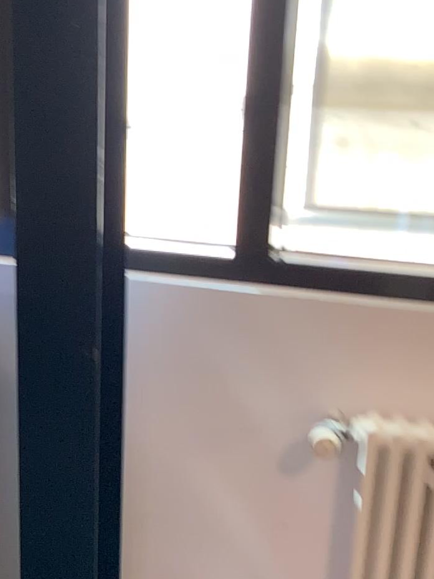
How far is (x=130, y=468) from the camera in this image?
2.11 m

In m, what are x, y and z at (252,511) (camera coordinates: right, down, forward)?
(0.08, 0.46, 2.07)

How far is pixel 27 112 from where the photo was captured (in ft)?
5.55

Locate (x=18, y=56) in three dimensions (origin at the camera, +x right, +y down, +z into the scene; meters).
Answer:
(-0.33, -0.39, 1.68)

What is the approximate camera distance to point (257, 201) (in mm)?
1927

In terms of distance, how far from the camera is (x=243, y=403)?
2015 mm

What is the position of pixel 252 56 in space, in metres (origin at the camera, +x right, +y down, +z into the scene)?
(0.06, -0.43, 1.89)

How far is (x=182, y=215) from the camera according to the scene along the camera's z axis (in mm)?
1999

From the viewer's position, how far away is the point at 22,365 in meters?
1.81

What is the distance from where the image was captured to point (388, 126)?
2.03 meters

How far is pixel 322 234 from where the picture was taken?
2051 millimetres

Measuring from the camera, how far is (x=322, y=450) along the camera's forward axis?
6.48ft

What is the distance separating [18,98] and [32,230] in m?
0.22
